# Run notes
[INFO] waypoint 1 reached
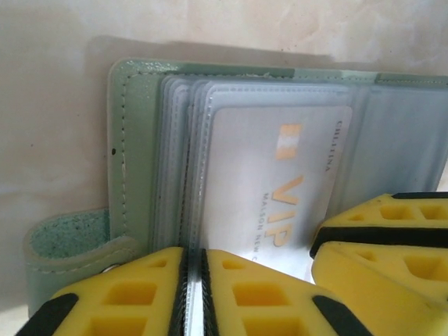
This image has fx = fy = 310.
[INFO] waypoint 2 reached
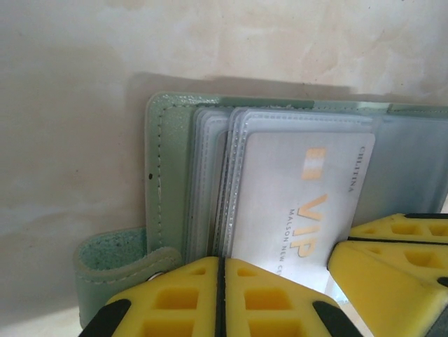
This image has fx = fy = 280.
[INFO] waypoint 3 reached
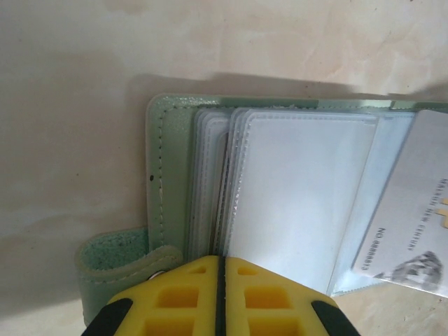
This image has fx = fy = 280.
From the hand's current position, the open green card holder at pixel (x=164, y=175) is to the left.
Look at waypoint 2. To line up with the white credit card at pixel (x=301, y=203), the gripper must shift right.
